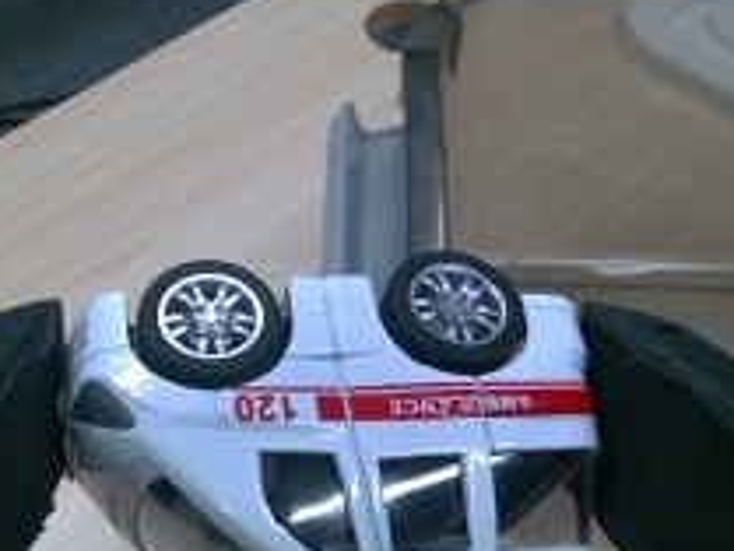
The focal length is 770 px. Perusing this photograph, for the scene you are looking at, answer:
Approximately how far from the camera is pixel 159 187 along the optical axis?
37.7cm

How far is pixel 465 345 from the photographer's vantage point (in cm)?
9.2

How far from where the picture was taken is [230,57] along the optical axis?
0.434 m

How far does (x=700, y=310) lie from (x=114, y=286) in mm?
256

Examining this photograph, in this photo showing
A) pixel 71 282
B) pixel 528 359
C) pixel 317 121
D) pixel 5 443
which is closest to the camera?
pixel 5 443

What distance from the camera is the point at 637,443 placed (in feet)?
0.294

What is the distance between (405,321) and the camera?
0.093 metres

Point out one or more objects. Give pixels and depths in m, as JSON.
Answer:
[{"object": "white toy ambulance", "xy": [338, 450], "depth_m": 0.084}]

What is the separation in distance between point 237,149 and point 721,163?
0.771 ft

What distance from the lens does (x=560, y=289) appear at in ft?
1.138

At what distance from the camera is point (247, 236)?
36.0cm

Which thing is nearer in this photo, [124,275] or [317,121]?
[124,275]

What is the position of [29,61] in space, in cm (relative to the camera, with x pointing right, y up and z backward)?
(-63.9, 40.8, -139.1)

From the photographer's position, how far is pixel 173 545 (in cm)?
8.3

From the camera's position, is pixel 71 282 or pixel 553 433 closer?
pixel 553 433

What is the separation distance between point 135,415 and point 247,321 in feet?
0.056

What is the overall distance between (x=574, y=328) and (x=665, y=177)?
0.314m

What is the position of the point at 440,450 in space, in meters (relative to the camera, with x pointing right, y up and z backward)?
(0.008, -0.020, -0.086)
